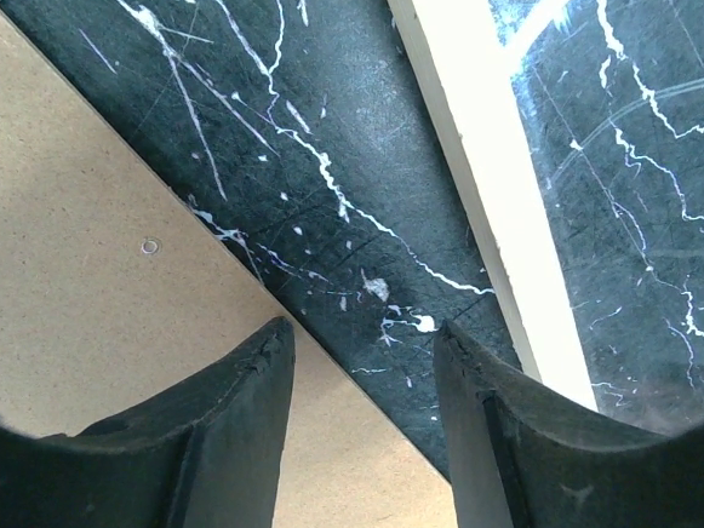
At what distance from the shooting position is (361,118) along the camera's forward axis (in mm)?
130

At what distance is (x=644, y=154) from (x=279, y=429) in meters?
0.129

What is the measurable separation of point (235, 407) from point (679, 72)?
14.4 cm

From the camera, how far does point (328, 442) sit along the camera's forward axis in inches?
7.04

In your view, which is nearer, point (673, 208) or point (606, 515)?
point (606, 515)

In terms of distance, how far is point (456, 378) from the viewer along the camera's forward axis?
106 mm

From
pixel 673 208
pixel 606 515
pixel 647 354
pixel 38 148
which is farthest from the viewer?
pixel 647 354

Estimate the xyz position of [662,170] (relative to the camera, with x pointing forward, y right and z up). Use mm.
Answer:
(156, 95, 29)

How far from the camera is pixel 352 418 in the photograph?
17.6cm

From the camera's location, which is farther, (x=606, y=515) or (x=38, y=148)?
(x=38, y=148)

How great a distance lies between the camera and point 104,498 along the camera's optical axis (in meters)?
0.050

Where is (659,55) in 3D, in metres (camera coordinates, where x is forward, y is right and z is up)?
(0.137, 0.083, 0.056)

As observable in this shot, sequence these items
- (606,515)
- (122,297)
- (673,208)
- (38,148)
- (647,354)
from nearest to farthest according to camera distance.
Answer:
(606,515)
(38,148)
(122,297)
(673,208)
(647,354)

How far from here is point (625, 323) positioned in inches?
7.28

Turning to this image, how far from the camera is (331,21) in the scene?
0.117m

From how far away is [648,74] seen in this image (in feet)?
0.458

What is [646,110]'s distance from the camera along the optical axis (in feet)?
0.474

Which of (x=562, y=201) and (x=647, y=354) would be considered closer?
(x=562, y=201)

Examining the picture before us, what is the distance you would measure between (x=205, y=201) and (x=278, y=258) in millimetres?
25

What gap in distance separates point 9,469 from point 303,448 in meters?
0.148

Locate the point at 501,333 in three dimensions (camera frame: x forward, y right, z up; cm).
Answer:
(17.4, 5.0, -2.3)

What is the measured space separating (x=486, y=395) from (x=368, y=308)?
73mm

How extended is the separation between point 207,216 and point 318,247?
3.0 centimetres
